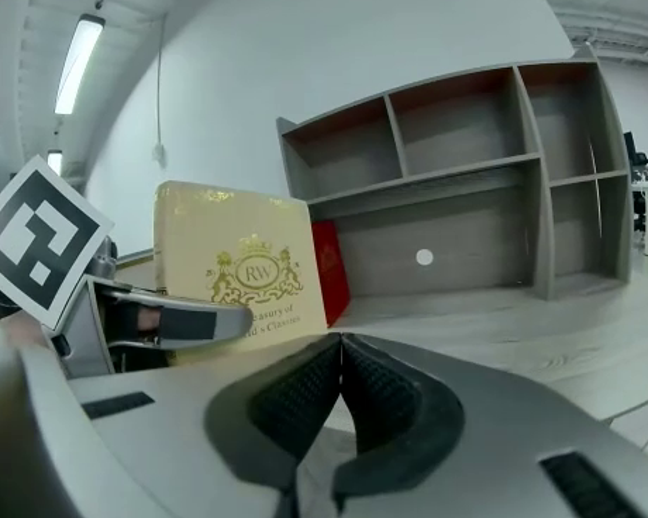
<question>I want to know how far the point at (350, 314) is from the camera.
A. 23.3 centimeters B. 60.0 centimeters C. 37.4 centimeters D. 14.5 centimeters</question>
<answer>B</answer>
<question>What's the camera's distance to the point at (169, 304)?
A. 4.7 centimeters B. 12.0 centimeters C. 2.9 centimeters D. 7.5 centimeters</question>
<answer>B</answer>
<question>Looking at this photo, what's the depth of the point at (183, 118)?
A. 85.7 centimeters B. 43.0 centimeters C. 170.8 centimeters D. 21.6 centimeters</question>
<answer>A</answer>
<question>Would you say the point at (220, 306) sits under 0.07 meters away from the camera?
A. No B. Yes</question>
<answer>A</answer>
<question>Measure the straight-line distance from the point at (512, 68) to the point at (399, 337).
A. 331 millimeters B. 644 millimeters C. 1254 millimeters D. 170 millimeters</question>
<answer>B</answer>
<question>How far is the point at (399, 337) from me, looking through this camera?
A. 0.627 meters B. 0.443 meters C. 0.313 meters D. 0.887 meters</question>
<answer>B</answer>
